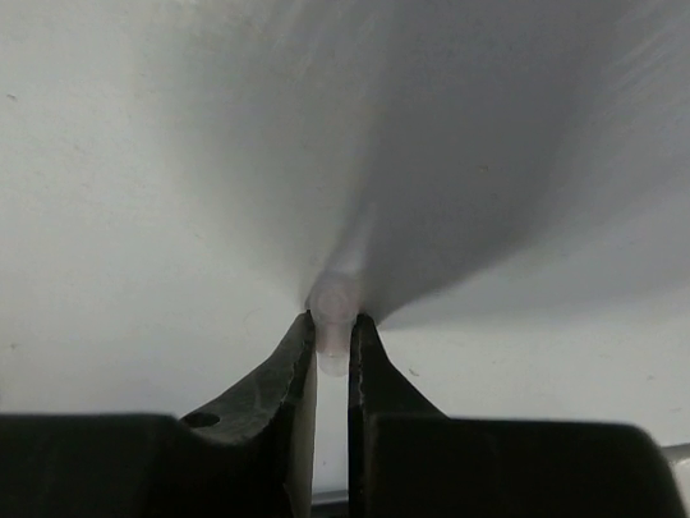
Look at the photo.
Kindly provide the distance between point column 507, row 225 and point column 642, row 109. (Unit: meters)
Approximately 0.034 m
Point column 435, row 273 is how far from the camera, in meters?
Approximately 0.121 m
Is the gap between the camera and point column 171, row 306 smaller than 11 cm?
No
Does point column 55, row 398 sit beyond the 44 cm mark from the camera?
No
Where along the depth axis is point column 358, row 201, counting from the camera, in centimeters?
Approximately 10.4 cm
